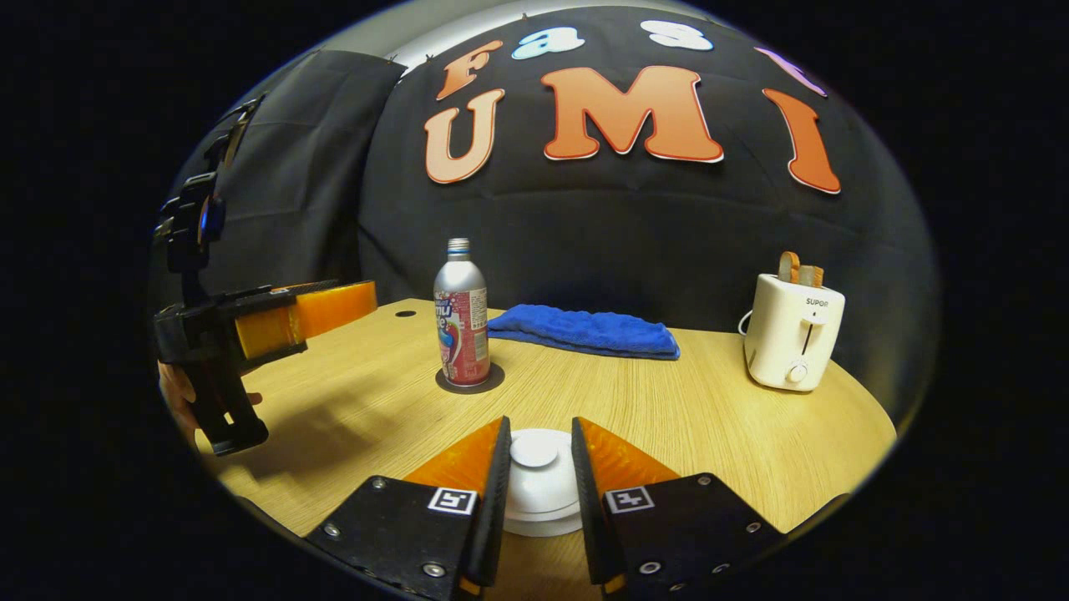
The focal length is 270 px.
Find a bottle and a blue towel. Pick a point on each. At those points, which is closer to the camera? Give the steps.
Bottle: at (458, 282), depth ~ 26.9 cm
Blue towel: at (610, 335), depth ~ 44.3 cm
Compare the depths: 26.9 < 44.3
Answer: bottle
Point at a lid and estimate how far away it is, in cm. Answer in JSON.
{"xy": [544, 493], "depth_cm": 10.6}
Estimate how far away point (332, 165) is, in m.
0.565
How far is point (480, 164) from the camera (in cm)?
55.4
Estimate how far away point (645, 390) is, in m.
0.307
